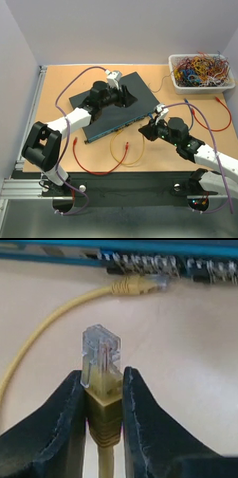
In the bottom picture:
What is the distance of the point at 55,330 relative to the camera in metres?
0.336

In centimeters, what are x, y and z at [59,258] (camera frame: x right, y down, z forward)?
(-4.9, -8.3, 33.9)

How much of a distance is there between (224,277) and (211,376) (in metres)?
0.069

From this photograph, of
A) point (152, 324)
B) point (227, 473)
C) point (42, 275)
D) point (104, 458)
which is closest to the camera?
point (227, 473)

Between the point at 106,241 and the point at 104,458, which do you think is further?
the point at 106,241

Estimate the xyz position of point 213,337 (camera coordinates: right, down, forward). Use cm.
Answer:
(6.5, -1.5, 29.0)

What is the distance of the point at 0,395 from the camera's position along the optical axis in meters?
0.334

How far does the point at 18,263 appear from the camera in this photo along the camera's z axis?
1.211ft

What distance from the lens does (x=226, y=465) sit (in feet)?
0.113

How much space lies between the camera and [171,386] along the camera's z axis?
0.956 ft

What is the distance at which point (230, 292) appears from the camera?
0.963 feet

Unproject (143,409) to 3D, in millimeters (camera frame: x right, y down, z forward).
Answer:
(6, 12, 105)

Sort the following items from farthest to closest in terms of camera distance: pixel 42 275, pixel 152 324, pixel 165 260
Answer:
1. pixel 42 275
2. pixel 152 324
3. pixel 165 260

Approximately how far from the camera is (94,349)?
132mm

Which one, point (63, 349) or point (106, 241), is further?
point (63, 349)

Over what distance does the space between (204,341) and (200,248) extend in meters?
0.064

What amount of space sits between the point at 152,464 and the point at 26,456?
0.076 feet

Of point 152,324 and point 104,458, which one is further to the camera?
point 152,324

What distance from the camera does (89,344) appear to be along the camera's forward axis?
0.133m

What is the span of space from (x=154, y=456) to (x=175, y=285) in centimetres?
24.7

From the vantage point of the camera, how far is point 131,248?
28.5cm

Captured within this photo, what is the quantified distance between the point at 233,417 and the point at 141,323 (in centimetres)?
9.5

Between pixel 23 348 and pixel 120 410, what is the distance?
22.1 centimetres
